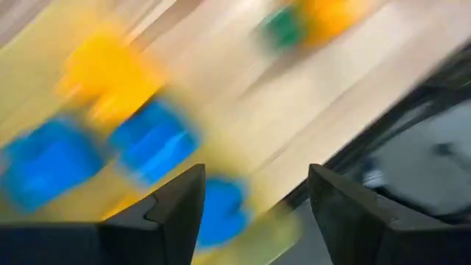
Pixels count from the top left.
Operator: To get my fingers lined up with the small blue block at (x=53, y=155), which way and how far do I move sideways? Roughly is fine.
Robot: Looks like 0.17 m left.
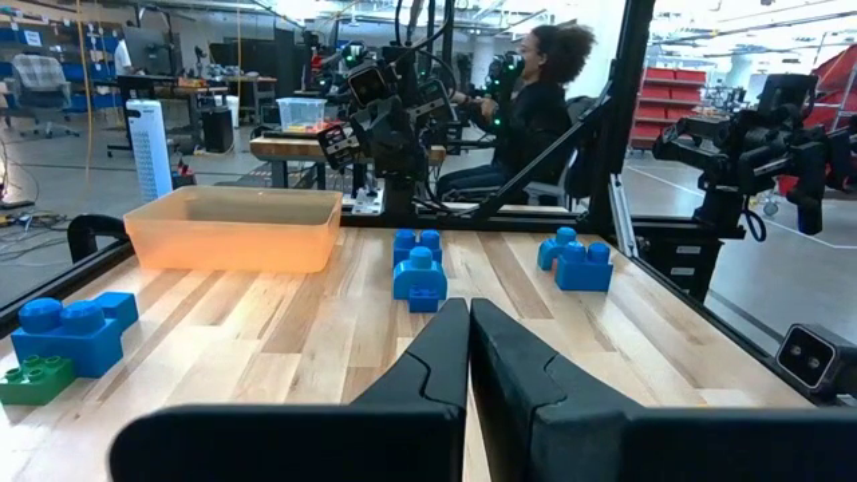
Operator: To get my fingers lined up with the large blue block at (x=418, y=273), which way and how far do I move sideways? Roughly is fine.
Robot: Looks like 0.03 m left.
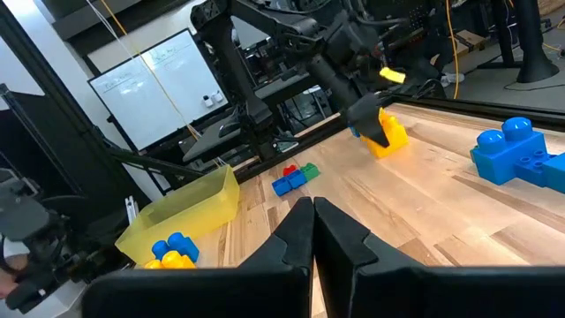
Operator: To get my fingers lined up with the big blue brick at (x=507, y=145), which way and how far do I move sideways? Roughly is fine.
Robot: Looks like 0.23 m right.
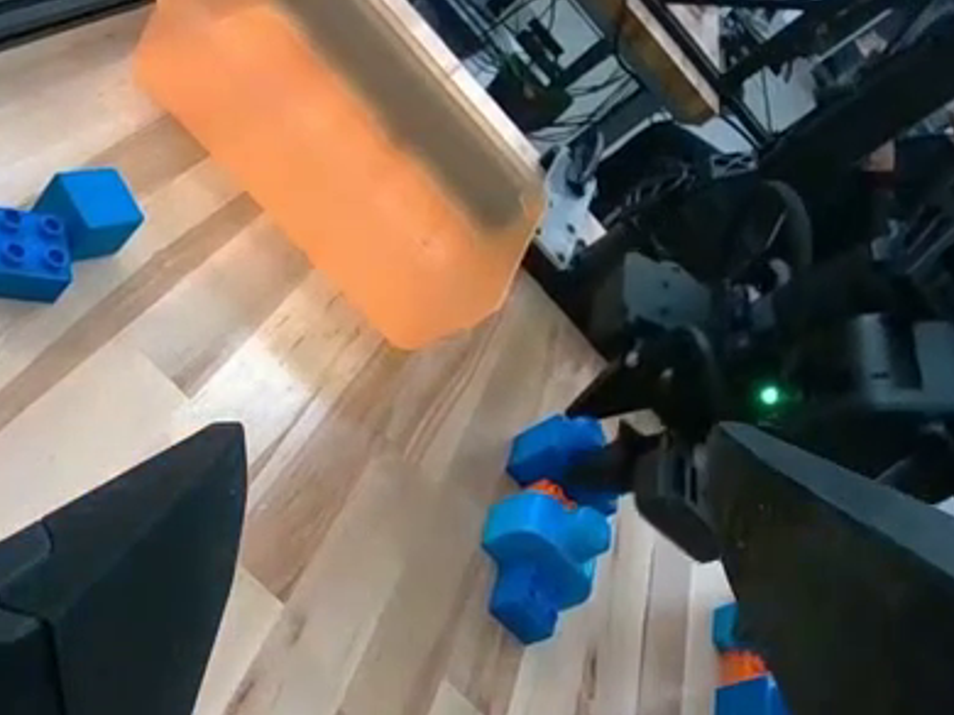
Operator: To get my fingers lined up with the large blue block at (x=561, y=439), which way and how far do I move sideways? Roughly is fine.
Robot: Looks like 0.08 m right.
